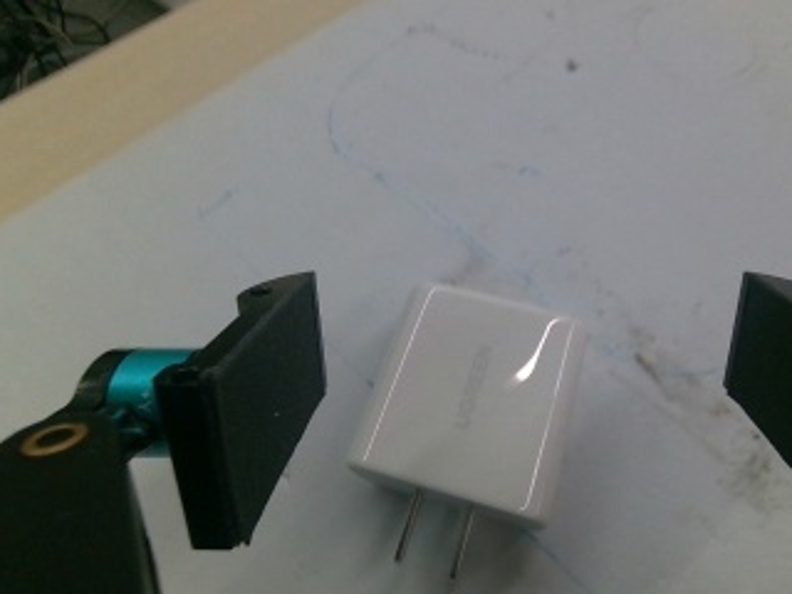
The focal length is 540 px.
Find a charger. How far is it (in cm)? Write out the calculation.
Pixel: (461, 434)
Edge pixels: (368, 411), (560, 459)
Size in pixels = √((560 − 368)² + (459 − 411)²) = 198 px
Physical size ≈ 4.4 cm
Distance = focal length × physical size / size in pixels = 540 × 4.4 / 198 = 12.0 cm
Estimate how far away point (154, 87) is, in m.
0.22
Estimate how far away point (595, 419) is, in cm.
14.8
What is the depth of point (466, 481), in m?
0.11
